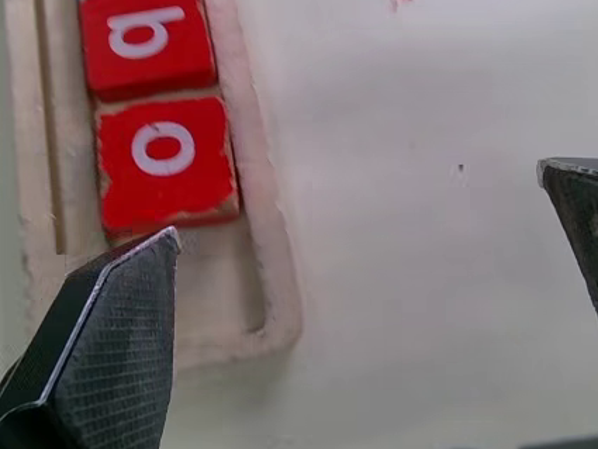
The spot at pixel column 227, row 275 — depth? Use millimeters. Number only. 131
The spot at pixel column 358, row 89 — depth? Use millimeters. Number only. 154
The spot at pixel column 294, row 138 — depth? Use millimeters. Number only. 147
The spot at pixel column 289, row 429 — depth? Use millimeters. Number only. 127
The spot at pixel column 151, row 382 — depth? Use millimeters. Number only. 84
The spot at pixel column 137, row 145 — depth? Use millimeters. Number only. 130
